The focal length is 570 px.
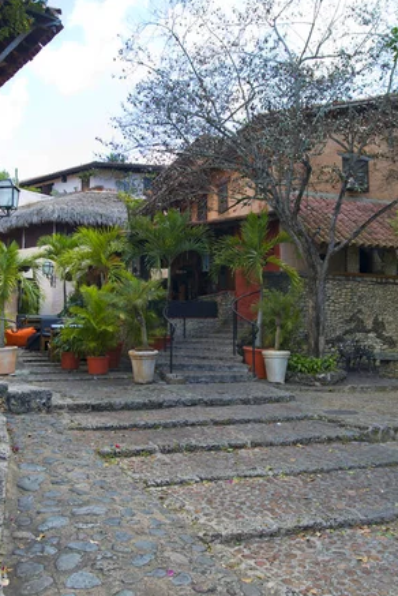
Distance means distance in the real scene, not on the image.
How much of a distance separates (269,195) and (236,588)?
10332 mm

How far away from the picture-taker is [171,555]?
334 cm

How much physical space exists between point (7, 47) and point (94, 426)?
6.19 m

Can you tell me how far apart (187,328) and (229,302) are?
146 cm

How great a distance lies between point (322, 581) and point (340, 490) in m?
1.78

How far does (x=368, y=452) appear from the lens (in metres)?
6.36

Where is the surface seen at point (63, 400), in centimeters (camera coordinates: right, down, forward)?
(-193, 145, 803)

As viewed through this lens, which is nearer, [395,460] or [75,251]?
[395,460]

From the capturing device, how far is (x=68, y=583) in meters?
2.93

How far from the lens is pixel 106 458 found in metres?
5.55

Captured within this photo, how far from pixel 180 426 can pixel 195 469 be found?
6.14 ft

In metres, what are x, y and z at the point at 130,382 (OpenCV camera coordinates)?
(-1.25, 1.54, 10.31)

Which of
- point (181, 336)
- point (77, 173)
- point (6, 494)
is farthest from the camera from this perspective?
point (77, 173)

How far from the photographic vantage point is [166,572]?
3.13m

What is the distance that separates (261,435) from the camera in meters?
6.77

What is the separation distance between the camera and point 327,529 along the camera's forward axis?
4.04m

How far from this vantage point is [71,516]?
12.5ft

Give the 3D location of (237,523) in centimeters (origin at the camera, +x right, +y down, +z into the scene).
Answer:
(27, 159, 399)

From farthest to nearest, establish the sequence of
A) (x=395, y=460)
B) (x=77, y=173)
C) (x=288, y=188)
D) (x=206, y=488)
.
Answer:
1. (x=77, y=173)
2. (x=288, y=188)
3. (x=395, y=460)
4. (x=206, y=488)

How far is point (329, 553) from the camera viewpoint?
3630 millimetres

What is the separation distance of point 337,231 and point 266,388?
5443 mm

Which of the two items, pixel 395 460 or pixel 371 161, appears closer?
pixel 395 460
